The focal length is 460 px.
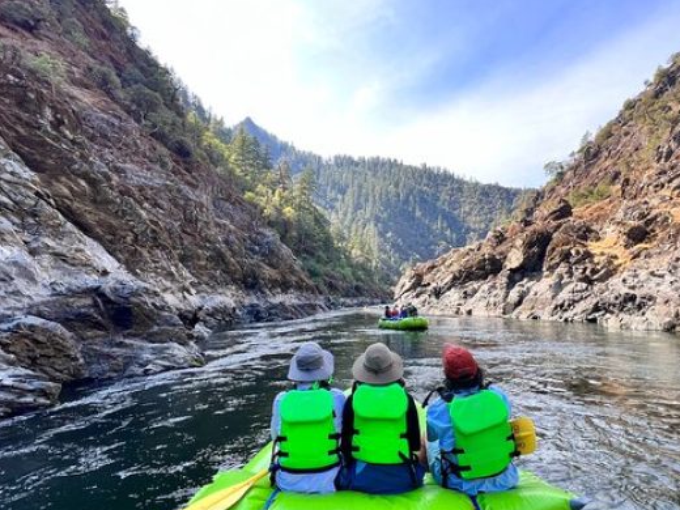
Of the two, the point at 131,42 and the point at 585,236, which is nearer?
the point at 585,236

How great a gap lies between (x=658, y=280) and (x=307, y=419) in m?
28.8

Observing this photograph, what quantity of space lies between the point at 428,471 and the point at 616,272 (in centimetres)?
3306

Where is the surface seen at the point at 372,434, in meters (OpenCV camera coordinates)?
(0.28, 1.59, 3.98)

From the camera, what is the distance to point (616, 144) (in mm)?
65799

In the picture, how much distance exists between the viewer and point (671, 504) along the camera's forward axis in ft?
16.3

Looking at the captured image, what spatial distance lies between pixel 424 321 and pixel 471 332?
2719 mm

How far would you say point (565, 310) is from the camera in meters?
32.8

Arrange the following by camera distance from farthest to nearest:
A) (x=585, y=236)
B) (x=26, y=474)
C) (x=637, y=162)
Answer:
1. (x=637, y=162)
2. (x=585, y=236)
3. (x=26, y=474)

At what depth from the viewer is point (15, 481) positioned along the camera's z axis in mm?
6301

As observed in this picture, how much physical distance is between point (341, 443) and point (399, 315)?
24.0 metres

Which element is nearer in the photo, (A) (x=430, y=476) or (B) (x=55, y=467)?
(A) (x=430, y=476)

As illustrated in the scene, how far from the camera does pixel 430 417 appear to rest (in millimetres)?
4081

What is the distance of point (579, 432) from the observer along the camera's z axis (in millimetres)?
7651

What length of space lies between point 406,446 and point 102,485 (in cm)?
454

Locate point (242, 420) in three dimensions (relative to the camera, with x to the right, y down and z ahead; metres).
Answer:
(-1.91, 3.27, 9.03)

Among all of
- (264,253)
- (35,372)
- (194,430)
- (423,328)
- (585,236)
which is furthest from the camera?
(264,253)

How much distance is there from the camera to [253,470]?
4878 mm

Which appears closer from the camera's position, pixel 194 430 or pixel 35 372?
pixel 194 430

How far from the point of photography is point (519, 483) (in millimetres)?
3946

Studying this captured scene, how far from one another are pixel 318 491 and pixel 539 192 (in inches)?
3272

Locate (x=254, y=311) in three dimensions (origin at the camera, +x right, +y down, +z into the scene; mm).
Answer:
(-6754, 4574, 36804)

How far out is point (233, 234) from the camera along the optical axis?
141 ft
